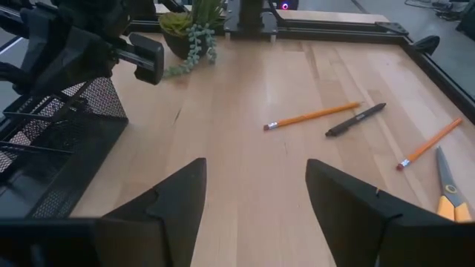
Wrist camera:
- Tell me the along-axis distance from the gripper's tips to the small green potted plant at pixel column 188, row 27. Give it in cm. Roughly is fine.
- Close to 39 centimetres.
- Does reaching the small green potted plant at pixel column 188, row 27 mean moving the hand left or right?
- Should be left.
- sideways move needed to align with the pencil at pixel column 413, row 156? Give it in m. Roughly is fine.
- Approximately 0.23 metres right.
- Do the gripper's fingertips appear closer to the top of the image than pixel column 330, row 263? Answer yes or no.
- Yes.
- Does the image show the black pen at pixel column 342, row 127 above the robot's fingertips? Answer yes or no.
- Yes.
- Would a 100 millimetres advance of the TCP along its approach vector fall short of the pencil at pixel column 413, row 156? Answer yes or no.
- yes
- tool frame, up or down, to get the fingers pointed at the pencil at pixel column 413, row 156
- To aim directly at the pencil at pixel column 413, row 156, the end effector must shift, in its own frame, down.
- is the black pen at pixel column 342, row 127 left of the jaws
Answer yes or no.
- no
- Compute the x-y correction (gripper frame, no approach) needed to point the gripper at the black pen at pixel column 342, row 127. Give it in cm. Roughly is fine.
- The gripper should go 15 centimetres right and 6 centimetres down.
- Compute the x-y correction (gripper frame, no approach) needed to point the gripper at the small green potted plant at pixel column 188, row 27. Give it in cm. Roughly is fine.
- Move 10 centimetres left and 8 centimetres up.
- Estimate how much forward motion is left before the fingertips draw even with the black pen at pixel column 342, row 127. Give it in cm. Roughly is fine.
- The black pen at pixel column 342, row 127: 25 centimetres.
